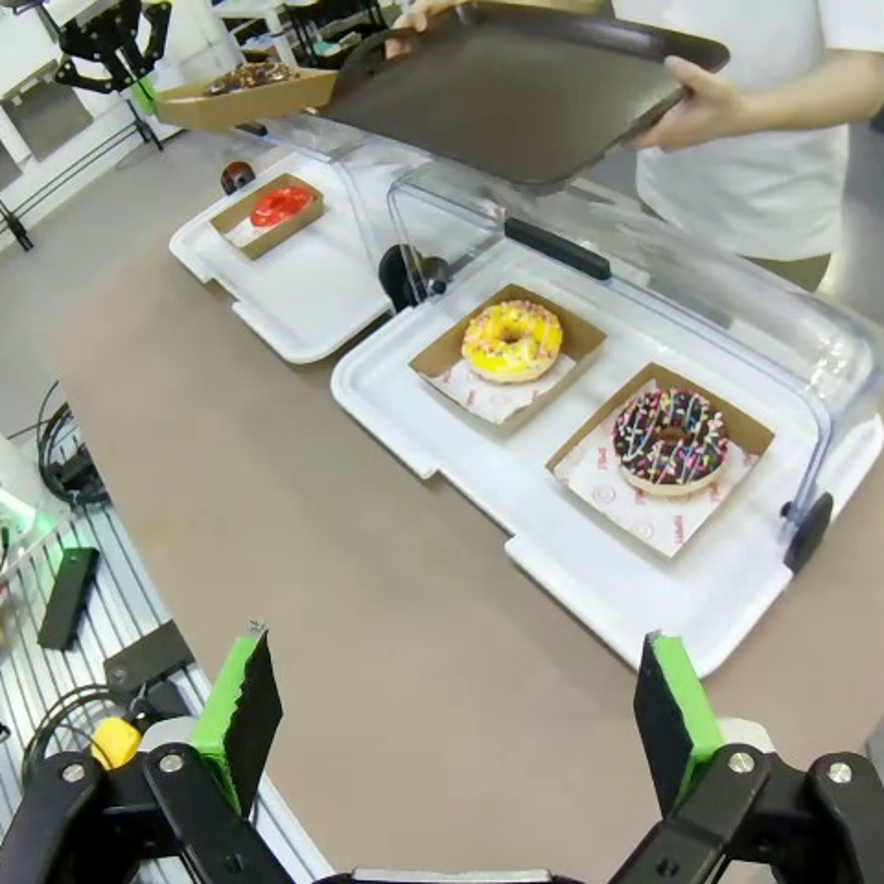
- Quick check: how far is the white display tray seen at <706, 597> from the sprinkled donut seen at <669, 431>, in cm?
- Straight line: 13.3 cm.
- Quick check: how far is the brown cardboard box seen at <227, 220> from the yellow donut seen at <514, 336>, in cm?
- Straight line: 54.9 cm.
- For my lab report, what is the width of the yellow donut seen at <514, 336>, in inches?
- Best guess: 3.5 in.
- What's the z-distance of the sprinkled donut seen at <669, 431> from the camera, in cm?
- Estimated at 49.9 cm.
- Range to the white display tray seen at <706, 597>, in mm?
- It's 447 mm away.
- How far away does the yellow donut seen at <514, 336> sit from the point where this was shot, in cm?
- Maybe 62.3 cm.
